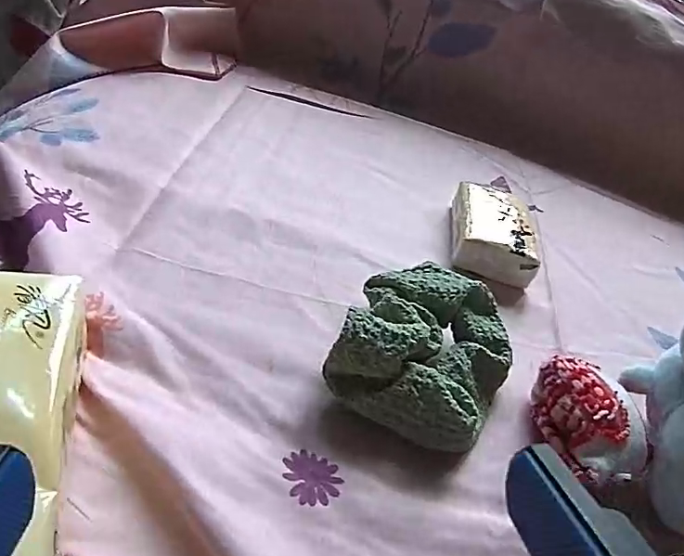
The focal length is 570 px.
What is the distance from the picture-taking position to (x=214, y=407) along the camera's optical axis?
0.23 metres

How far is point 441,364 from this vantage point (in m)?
0.26

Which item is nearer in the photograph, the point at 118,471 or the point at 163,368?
the point at 118,471

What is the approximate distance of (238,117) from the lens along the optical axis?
412 mm

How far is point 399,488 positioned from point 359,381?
48mm

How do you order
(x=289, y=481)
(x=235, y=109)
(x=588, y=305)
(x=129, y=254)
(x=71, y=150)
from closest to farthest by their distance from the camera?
(x=289, y=481) → (x=129, y=254) → (x=71, y=150) → (x=588, y=305) → (x=235, y=109)

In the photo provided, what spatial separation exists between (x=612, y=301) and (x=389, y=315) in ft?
0.65

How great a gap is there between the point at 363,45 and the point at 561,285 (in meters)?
0.32

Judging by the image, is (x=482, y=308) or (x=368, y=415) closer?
(x=368, y=415)

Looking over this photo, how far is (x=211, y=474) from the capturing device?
19.7 centimetres

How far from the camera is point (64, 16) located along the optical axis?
0.45 m

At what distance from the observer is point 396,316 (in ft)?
0.84

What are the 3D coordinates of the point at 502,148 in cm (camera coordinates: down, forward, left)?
(-11.9, 50.5, -15.0)

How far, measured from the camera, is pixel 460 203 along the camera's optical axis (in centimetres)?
36.6

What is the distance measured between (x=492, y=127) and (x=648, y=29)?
21.6cm

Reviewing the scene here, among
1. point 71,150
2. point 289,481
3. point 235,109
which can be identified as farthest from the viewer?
point 235,109

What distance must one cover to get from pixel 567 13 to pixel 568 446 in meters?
0.44

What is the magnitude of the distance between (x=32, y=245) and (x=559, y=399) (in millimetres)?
262

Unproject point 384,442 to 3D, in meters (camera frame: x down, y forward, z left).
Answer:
(0.070, 0.238, -0.019)

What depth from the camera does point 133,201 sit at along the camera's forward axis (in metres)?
0.31

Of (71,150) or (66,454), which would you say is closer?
(66,454)

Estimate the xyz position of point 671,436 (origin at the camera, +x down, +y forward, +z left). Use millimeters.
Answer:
(71, 223, -153)

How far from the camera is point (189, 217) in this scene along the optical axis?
31.0 centimetres
